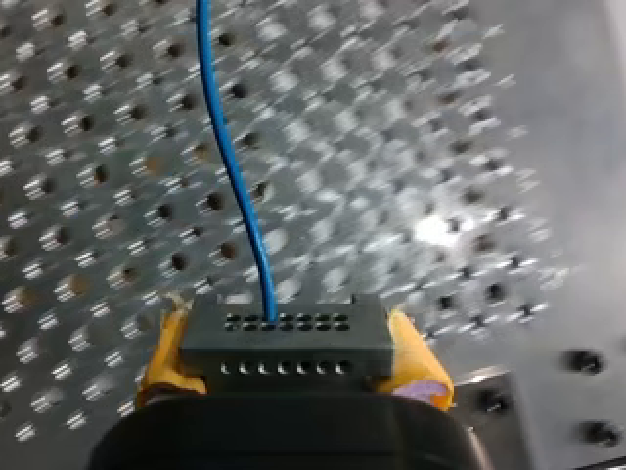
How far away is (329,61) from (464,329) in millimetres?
117

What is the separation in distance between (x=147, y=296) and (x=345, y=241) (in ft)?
0.260

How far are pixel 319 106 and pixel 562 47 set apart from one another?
0.098 m

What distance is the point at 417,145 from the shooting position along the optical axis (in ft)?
0.766

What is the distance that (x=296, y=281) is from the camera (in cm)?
22.9

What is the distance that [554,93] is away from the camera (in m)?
0.240

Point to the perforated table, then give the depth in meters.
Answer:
[6, 196], 0.215 meters

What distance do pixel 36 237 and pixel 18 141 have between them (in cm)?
3.6

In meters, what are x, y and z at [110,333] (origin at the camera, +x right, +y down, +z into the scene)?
(-0.077, 0.038, 0.220)

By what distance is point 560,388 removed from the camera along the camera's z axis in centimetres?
24.2

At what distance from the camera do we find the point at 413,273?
234 millimetres

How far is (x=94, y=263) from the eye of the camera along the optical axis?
8.64 inches

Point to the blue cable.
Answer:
(235,177)

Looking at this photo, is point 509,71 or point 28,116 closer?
point 28,116

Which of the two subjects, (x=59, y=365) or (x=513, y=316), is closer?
(x=59, y=365)

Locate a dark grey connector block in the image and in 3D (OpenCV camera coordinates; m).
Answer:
(286,333), at (-0.005, 0.019, 0.114)

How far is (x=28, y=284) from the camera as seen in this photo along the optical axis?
21.6 cm

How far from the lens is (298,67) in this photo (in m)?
0.227

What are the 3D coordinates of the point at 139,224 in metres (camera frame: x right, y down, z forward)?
(-0.066, -0.004, 0.221)
